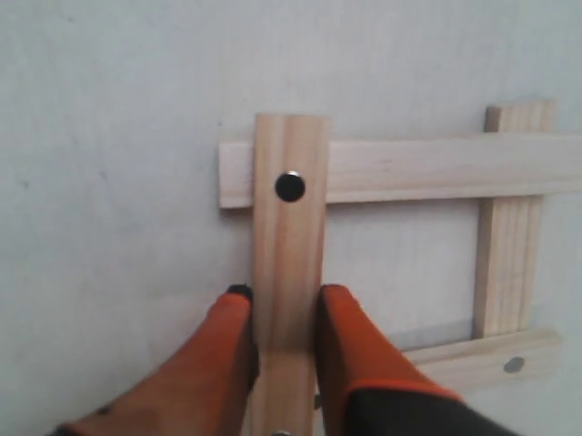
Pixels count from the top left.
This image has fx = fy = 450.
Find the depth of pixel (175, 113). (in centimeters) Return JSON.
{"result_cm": 11.6}
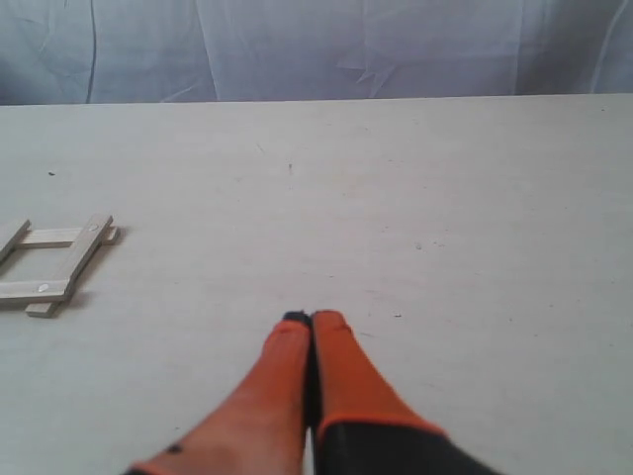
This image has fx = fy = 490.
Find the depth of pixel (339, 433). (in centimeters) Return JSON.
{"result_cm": 6.9}
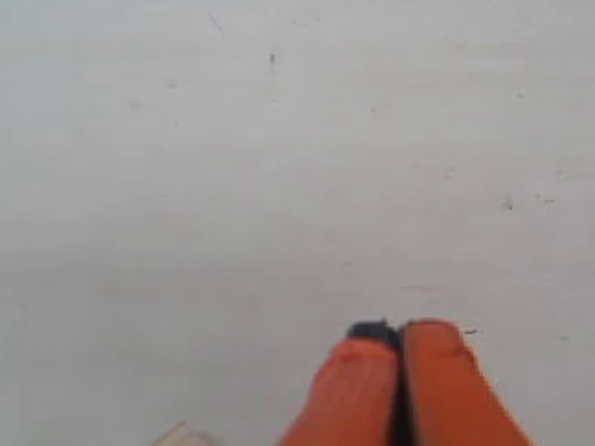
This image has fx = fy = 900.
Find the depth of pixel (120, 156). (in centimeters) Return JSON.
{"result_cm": 46.4}
